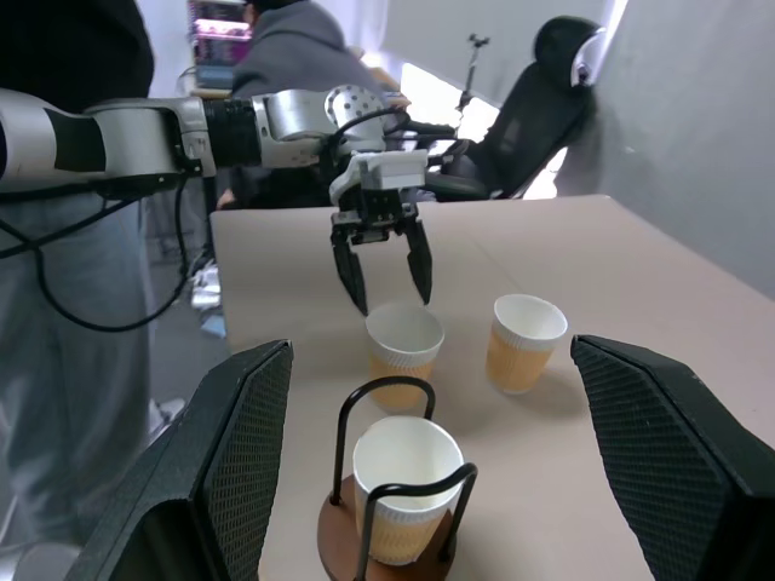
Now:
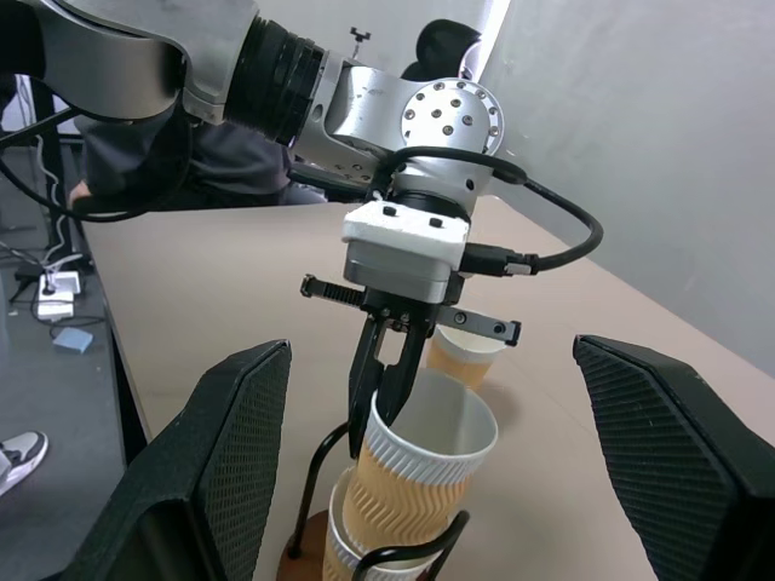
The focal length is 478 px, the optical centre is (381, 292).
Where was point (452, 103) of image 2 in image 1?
moved
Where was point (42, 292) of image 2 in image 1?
[197, 285]
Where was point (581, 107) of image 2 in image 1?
[712, 94]
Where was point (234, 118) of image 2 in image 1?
moved
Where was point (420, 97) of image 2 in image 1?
moved
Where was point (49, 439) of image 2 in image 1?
hidden
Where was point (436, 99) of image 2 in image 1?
moved
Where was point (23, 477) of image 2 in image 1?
hidden
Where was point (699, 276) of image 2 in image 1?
out of view
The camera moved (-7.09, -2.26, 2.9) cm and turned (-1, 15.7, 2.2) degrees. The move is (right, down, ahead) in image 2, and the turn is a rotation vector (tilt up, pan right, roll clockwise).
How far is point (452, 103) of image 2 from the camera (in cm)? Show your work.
Match in image 1: it moved, so can't triangulate
Depth by eye ≈ 24.9 cm
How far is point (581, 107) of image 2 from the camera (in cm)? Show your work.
Match in image 1: (712, 94)
Lens distortion: small
Without the rotation = (712, 94) rotated by (1, -15.7, -2.2) degrees = (541, 102)
Shift in x = 541 − 581 = -40 px
Pixels from centre = 541 − 381 = 160 px
Depth = (focal length × move right − pixels from centre × move ahead) ÷ shift = (478 × (-7.09) − 160 × 2.9) ÷ (-40) = (-3389.02 − 464) ÷ (-40) = -3853.02 ÷ (-40) = 96.3 cm
